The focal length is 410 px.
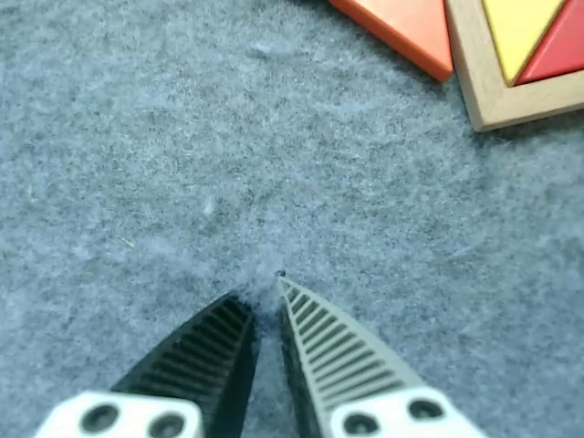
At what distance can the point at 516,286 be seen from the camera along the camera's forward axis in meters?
0.12

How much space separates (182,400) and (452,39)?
12.5 centimetres

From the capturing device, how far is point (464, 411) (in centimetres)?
12.3

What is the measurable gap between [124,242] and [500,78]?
12.9 centimetres

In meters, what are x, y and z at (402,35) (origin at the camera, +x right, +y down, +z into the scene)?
(0.034, -0.057, 0.127)

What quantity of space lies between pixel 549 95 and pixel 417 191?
47 millimetres

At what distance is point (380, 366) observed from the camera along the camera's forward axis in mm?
85

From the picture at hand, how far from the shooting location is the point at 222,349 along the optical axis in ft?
0.33

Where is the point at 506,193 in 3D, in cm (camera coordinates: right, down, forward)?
(6.7, -0.8, 12.8)

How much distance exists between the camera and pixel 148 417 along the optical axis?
7.0cm

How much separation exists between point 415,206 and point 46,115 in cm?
13.0

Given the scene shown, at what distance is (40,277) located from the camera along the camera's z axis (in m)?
0.14

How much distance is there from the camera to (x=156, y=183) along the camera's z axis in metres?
0.14

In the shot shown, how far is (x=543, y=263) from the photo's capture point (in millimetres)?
125

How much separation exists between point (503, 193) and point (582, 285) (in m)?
0.04

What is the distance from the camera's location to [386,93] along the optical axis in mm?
135

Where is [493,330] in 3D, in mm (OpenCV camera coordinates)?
(61, 33, 125)

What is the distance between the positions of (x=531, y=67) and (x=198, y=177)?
0.354ft
